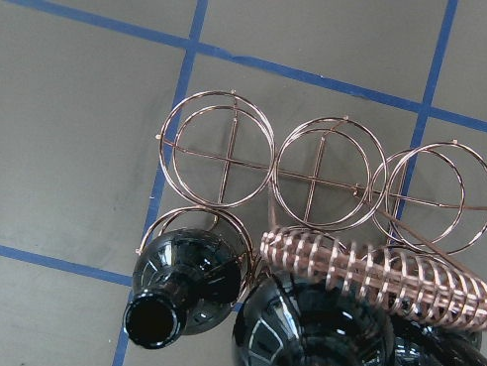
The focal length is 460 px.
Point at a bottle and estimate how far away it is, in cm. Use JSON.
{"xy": [187, 272], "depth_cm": 26.3}
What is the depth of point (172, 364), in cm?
47.0
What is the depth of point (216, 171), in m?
0.452
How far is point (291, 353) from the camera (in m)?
0.166
